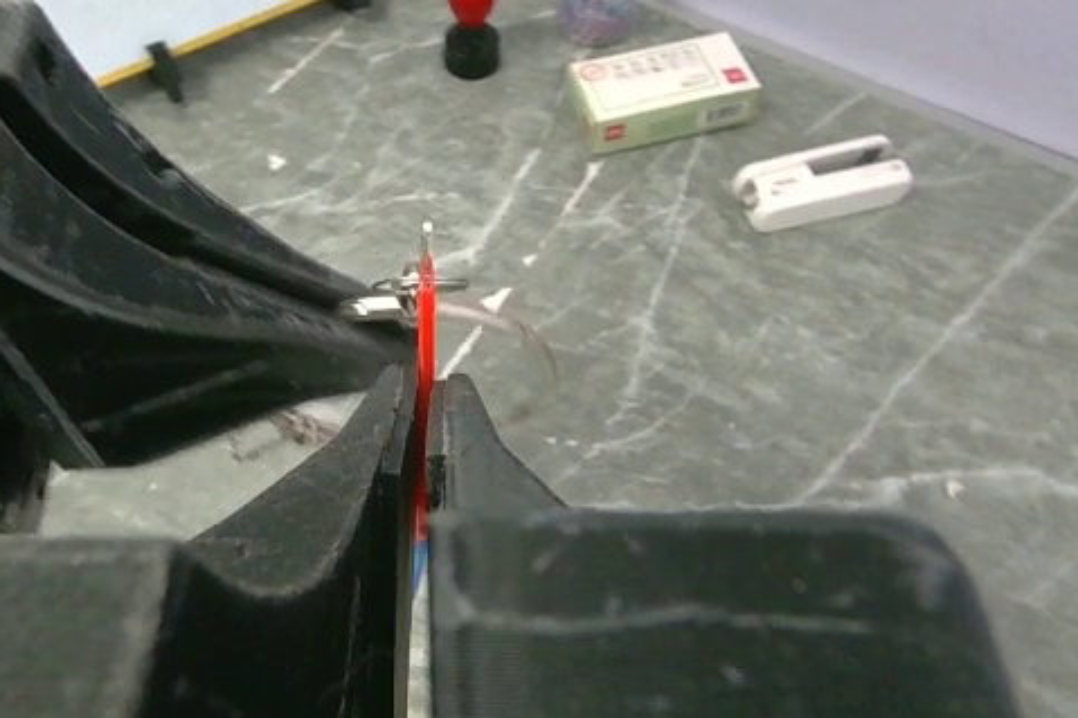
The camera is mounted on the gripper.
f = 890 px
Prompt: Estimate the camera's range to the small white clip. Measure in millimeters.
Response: 533

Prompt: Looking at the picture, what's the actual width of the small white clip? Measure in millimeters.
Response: 42

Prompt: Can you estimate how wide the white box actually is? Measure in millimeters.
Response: 61

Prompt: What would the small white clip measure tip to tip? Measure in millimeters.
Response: 101

